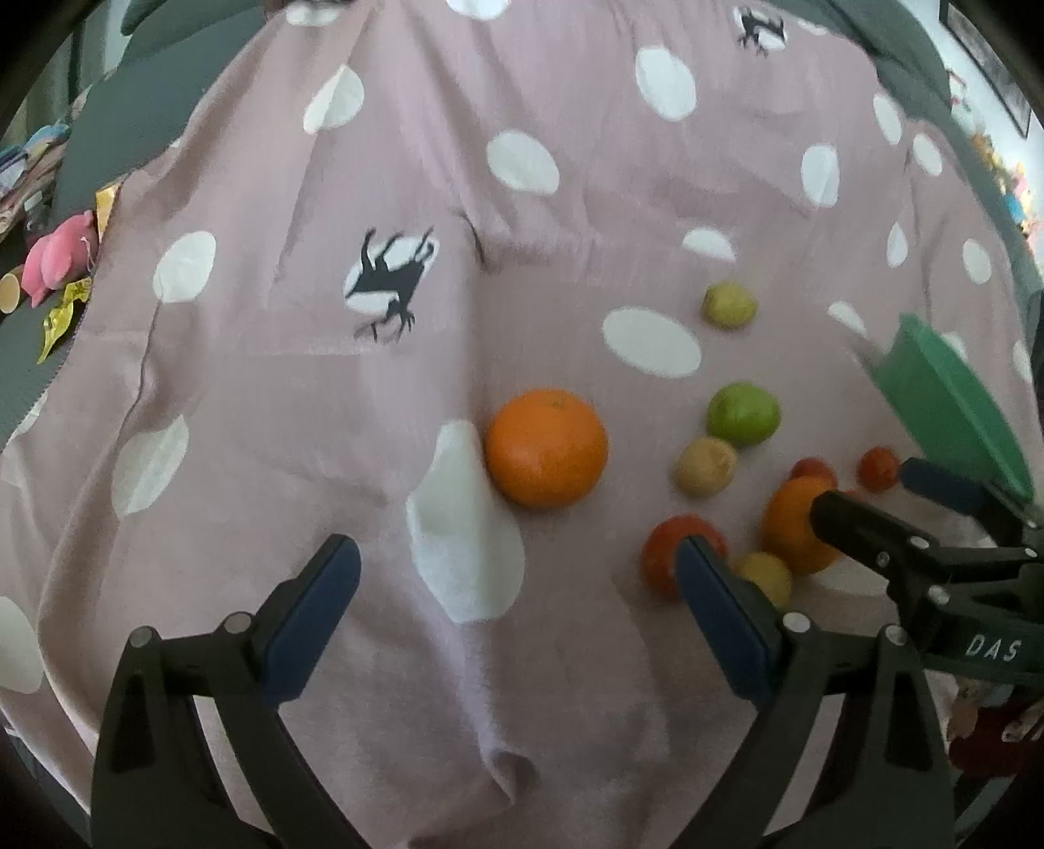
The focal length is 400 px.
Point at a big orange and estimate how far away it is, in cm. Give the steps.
Pixel: (547, 448)
Endpoints: (483, 448), (608, 448)
Size in pixels = 608 - 483 = 125 px
Real size ≈ 4.5 cm
Distance from the camera = focal length × real size / size in pixels = 400 × 4.5 / 125 = 14.4 cm
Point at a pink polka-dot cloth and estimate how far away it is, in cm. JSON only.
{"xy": [457, 229], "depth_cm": 23.8}
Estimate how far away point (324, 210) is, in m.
0.238
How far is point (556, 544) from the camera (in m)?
0.145
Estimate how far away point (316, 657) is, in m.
0.073
